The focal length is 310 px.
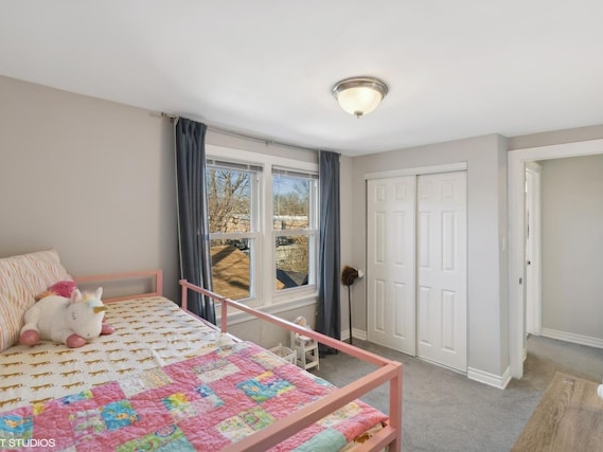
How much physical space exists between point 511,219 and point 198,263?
282 cm

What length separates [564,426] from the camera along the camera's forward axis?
1344 millimetres

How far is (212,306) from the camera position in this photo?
249 centimetres

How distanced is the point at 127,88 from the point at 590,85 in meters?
2.77

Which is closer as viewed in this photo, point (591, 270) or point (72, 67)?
point (72, 67)

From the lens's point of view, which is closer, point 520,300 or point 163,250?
point 163,250

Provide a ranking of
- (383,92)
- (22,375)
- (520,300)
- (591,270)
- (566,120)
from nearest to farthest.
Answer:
1. (22,375)
2. (383,92)
3. (566,120)
4. (520,300)
5. (591,270)

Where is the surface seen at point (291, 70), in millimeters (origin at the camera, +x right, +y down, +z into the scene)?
(-50, -838, 1685)

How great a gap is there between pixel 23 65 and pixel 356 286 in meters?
3.52

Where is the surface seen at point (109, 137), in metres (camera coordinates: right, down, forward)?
(-1.31, -0.61, 2.17)

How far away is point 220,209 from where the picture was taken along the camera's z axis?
9.39 feet

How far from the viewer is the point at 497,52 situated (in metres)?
1.47

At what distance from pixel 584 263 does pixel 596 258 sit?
4.5 inches

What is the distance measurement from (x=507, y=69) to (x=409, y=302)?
8.13ft

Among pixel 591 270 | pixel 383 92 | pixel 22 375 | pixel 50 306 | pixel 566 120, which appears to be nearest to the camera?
pixel 22 375

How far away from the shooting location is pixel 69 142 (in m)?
2.02

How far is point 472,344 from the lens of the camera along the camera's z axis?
2.95m

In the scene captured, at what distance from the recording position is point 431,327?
10.8 feet

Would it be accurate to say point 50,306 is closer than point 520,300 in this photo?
Yes

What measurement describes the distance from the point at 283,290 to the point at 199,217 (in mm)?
1305

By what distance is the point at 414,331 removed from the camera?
3.40 meters

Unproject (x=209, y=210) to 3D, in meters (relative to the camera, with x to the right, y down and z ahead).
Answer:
(-0.81, -0.14, 2.77)

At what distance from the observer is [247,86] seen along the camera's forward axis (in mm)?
1889
